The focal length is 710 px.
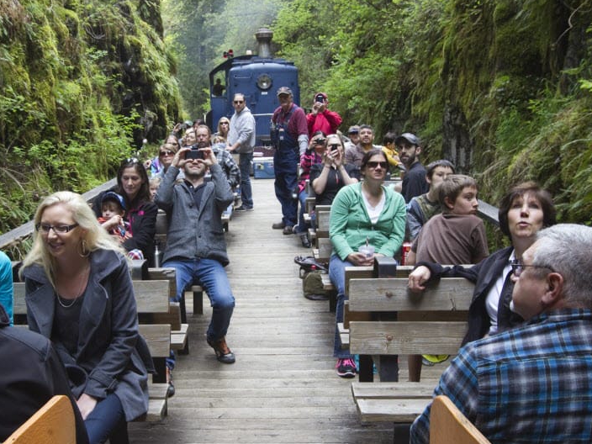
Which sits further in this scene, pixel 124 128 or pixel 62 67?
pixel 124 128

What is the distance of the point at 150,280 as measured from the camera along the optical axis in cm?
439

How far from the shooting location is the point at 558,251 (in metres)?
2.15

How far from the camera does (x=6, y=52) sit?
897 centimetres

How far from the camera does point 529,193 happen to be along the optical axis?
374cm

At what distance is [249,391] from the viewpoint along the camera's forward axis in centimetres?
511

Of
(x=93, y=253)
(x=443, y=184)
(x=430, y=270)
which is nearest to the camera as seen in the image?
(x=93, y=253)

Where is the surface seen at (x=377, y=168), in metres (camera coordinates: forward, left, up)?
(5.66, -0.63, 0.42)

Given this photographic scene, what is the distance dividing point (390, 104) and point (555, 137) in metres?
9.88

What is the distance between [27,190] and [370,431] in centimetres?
595

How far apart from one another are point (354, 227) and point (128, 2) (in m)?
12.7

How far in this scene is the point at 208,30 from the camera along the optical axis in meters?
41.6

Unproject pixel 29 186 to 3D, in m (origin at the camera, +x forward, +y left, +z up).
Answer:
(8.85, 3.37, 0.45)

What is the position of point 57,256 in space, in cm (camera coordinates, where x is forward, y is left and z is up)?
(330, 112, -16)

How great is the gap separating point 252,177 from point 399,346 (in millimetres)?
14916

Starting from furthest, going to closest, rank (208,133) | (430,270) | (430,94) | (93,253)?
1. (430,94)
2. (208,133)
3. (430,270)
4. (93,253)

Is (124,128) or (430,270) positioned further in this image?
(124,128)

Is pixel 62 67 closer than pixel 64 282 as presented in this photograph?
No

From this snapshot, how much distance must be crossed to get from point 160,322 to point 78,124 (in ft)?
25.3

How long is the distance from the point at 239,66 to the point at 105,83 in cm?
861

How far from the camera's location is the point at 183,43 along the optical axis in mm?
42025

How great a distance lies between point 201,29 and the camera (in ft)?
138

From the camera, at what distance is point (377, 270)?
4414 mm
